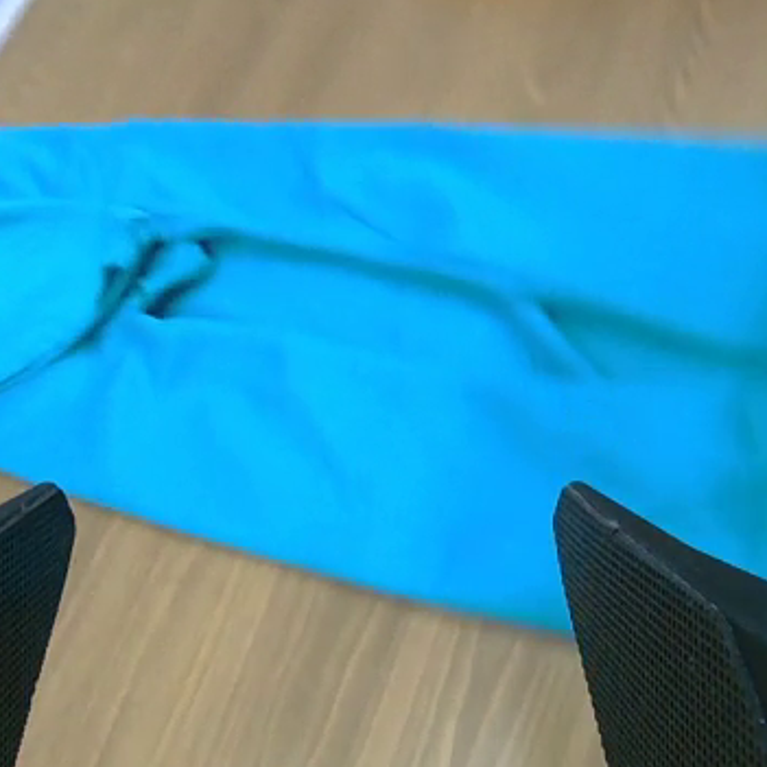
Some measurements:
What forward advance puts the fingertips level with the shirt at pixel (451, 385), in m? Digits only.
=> 0.160
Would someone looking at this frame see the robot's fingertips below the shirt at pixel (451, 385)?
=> yes
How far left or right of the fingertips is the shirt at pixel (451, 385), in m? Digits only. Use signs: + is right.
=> 0.053
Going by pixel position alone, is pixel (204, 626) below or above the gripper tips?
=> below
